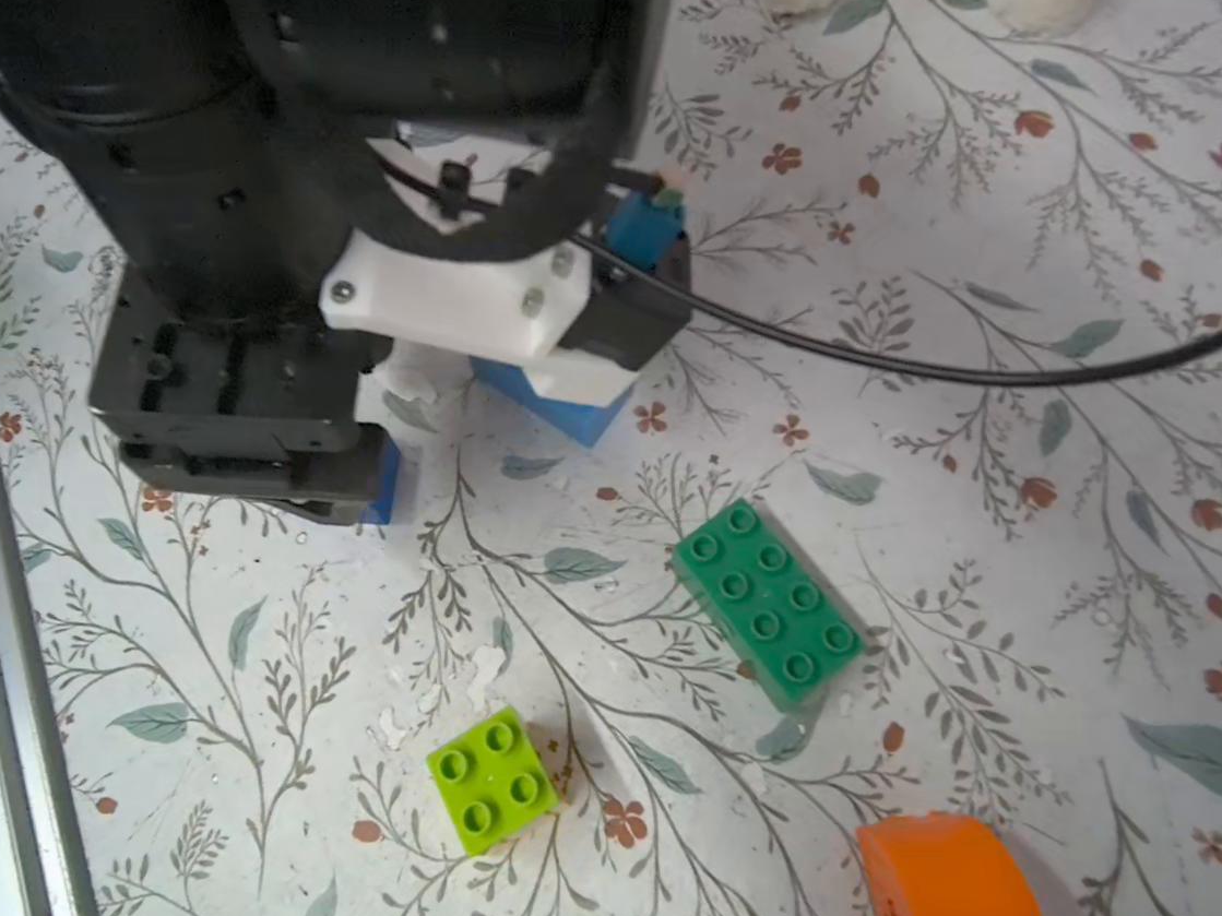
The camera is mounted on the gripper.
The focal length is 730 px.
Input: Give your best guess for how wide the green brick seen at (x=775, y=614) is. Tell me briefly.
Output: Maybe 34 mm.
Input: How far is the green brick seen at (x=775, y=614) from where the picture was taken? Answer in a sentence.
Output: The depth is 249 mm.
